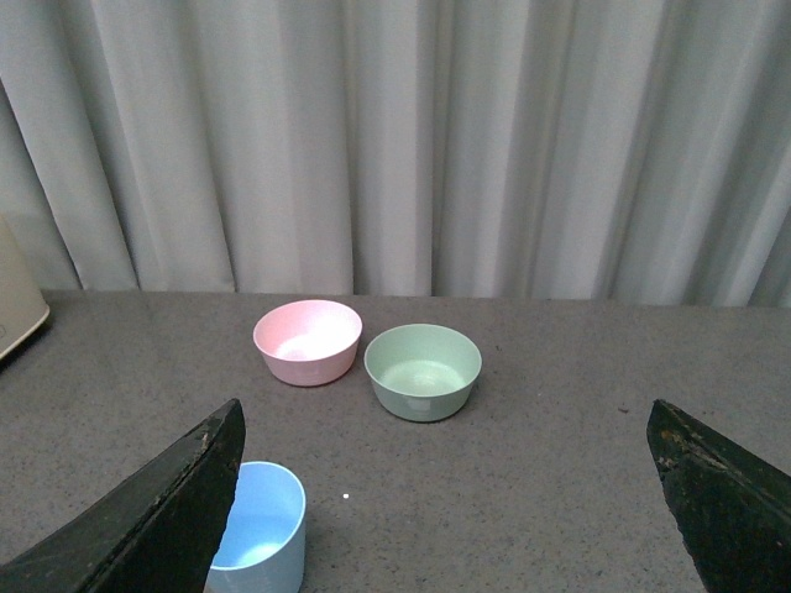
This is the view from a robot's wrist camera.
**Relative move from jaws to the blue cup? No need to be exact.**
It's 11 cm to the left, 27 cm down and 15 cm forward.

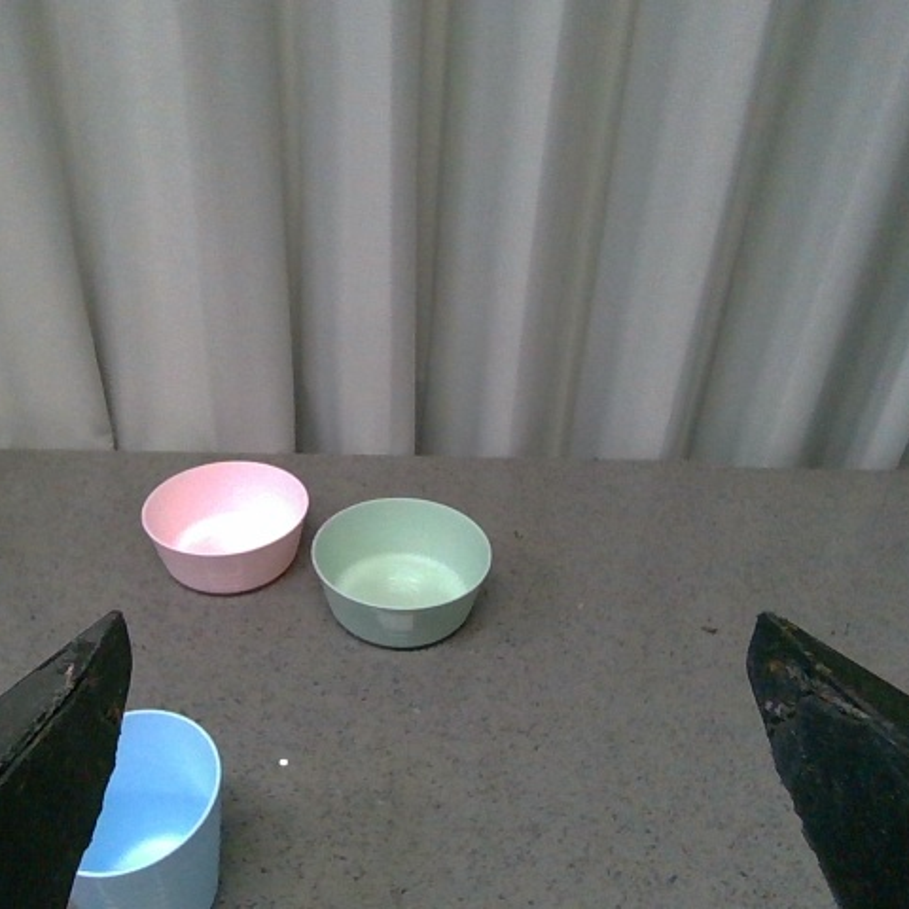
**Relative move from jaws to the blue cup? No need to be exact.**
It's 11 cm to the left, 25 cm down and 16 cm forward.

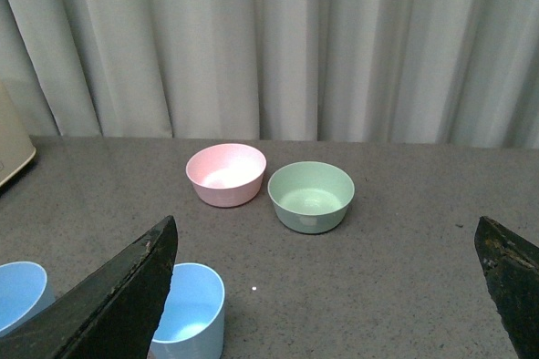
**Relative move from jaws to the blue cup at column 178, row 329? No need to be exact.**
It's 12 cm to the left, 27 cm down and 15 cm forward.

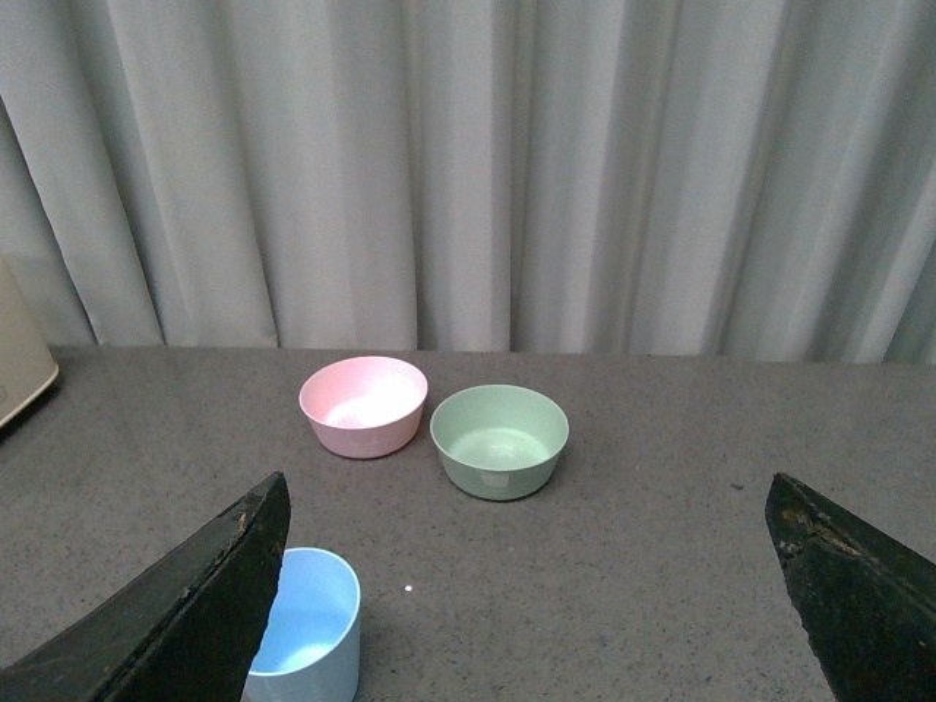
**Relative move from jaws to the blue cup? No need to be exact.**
It's 8 cm to the left, 22 cm down and 10 cm forward.

